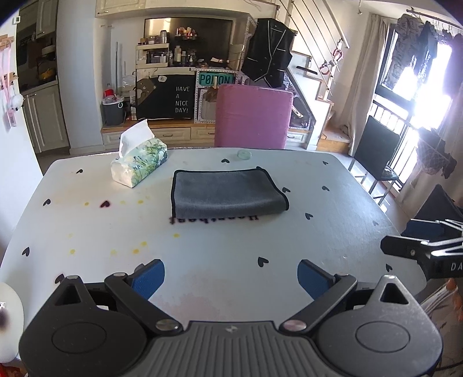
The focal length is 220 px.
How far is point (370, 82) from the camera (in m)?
2.04
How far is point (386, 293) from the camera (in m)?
0.08
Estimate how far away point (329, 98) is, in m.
2.18
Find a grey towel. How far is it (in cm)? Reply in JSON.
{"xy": [226, 192], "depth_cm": 56.9}
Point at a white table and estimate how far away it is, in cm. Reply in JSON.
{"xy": [202, 246], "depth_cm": 45.0}
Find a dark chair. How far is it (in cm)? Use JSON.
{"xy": [376, 153], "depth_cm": 152.2}
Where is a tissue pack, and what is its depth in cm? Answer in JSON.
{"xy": [139, 162], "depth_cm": 54.0}
